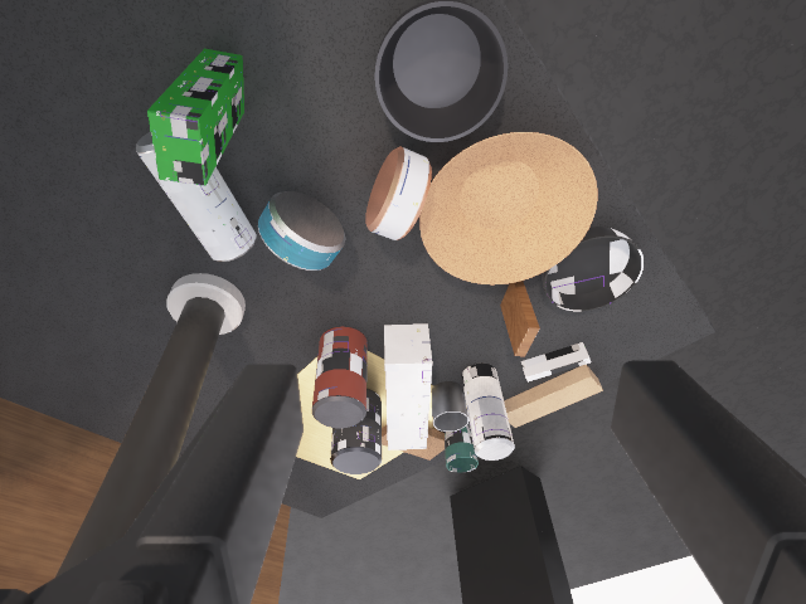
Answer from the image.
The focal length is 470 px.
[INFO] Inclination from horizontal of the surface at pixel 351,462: 0 degrees
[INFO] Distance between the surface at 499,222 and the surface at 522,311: 0.108 m
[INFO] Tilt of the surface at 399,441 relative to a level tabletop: 0 degrees
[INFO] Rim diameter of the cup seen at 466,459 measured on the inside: 0.048 m
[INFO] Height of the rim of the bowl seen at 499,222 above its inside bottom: 0.043 m
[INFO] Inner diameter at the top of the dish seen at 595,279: 0.112 m
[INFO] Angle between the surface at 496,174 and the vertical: 90 degrees
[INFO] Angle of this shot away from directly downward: 43 degrees
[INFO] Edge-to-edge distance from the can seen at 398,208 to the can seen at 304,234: 0.029 m
